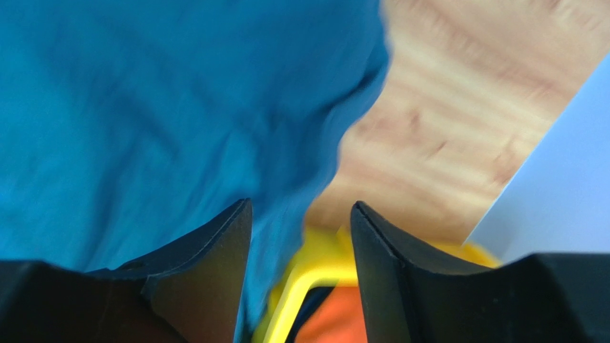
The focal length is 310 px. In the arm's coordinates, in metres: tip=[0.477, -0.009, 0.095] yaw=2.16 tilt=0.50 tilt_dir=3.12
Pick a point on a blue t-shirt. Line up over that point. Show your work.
Blue t-shirt: pixel (157, 107)
Where the gripper would land: (269, 148)
Gap right in the image: about -0.065 m
Gap up in the image: about 0.035 m
Image right, in the arm's axes = (cos(yaw), sin(yaw)) = (cos(2.16), sin(2.16)) = (-0.556, 0.831)
Image up, in the arm's axes = (-sin(yaw), cos(yaw)) = (-0.831, -0.556)
Move = gap right * image right + gap up * image up = -0.065 * (-0.556, 0.831) + 0.035 * (-0.831, -0.556) = (0.007, -0.073) m
Target = tip + move = (0.477, -0.009) + (0.007, -0.073) = (0.484, -0.082) m
Length of the move = sqrt(0.007^2 + (-0.073)^2) = 0.073 m
Lined up already (within 0.02 m)? 0.073 >= 0.02, so no
